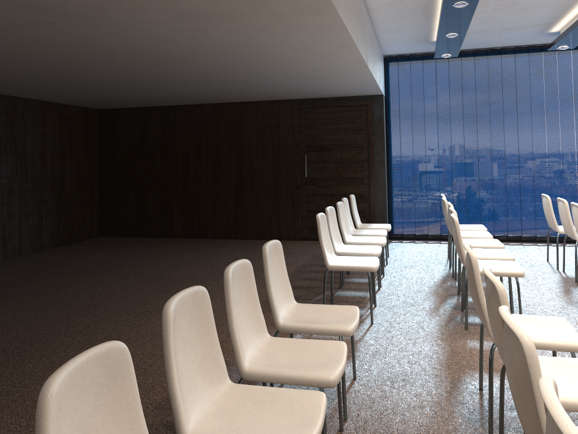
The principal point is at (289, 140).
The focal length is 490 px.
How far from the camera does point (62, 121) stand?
8611 millimetres

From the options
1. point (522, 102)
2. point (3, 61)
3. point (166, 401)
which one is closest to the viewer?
point (166, 401)

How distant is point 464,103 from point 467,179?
126 centimetres

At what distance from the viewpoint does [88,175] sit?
9258 millimetres

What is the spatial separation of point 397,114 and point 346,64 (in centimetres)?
314

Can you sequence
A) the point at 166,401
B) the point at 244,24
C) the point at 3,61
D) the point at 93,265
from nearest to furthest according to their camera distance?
the point at 166,401, the point at 244,24, the point at 3,61, the point at 93,265

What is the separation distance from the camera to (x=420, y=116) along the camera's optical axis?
328 inches

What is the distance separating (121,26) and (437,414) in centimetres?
338

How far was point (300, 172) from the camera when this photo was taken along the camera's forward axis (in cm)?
860

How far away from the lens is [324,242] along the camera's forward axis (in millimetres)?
4630

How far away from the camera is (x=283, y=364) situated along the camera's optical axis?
227cm

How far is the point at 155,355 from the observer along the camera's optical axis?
360 cm

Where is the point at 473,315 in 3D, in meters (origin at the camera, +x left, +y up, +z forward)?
(-1.63, -1.54, 4.36)

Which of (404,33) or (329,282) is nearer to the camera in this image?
(329,282)

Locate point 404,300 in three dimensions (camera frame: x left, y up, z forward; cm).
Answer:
(-113, -157, 485)

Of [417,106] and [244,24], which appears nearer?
[244,24]

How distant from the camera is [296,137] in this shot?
28.3ft

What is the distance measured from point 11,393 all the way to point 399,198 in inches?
254

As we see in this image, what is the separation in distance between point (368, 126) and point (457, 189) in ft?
5.82

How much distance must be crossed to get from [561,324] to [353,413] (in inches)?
48.9

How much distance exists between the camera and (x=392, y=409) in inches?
108

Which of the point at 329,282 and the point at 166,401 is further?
the point at 329,282

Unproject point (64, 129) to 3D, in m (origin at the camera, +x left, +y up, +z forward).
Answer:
(3.93, 0.19, 8.66)
